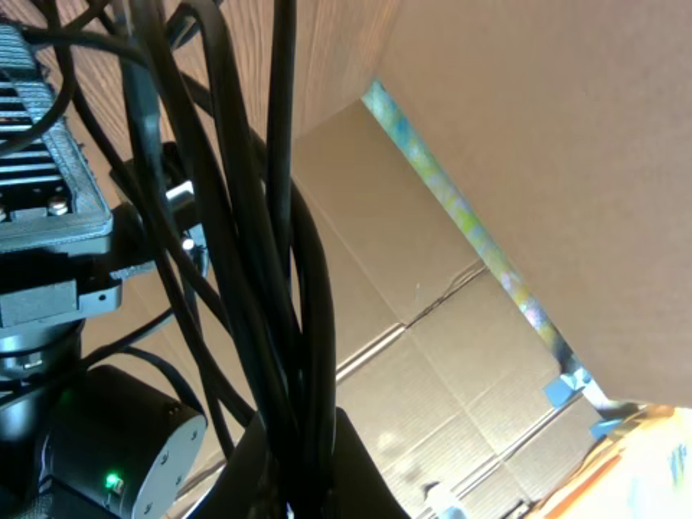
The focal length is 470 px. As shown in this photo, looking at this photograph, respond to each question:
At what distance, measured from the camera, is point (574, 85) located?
22.43 inches

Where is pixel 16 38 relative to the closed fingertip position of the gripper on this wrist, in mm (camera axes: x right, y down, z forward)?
(-100, -107, 50)

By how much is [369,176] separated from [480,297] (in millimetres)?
333

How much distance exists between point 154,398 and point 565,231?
67.6 centimetres

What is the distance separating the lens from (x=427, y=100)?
840 mm

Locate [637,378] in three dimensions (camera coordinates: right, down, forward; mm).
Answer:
(477, 195, 801)

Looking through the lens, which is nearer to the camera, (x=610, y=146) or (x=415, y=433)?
(x=610, y=146)

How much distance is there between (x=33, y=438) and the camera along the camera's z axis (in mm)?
223

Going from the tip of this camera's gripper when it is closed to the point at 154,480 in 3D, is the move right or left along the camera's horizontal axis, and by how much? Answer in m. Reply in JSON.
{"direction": "left", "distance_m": 0.080}

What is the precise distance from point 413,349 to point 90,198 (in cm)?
80.9

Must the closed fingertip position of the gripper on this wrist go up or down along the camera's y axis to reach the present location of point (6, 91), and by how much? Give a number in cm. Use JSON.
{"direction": "up", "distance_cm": 9.1}

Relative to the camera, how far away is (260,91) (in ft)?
2.222

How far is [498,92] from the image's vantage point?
2.248ft

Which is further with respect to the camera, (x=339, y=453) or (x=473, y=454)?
(x=473, y=454)

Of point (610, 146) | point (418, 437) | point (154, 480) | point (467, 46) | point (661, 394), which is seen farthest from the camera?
point (418, 437)

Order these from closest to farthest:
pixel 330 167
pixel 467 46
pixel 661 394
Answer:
1. pixel 467 46
2. pixel 661 394
3. pixel 330 167

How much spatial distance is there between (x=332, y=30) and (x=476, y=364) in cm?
65.8

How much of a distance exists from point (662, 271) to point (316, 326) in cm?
67.6

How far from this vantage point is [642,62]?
0.489 metres

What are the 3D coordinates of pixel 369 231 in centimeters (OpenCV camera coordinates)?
(4.6, -5.7, 95.4)

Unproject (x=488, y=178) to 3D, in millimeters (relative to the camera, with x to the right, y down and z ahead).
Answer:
(243, -141, 829)

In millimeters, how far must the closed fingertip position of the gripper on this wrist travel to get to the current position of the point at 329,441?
19

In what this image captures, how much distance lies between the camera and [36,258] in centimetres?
17.3

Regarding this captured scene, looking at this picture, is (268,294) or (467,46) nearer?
(268,294)

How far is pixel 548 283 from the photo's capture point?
2.813 ft

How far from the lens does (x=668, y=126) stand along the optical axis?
1.657 feet

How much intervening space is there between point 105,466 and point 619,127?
597 mm
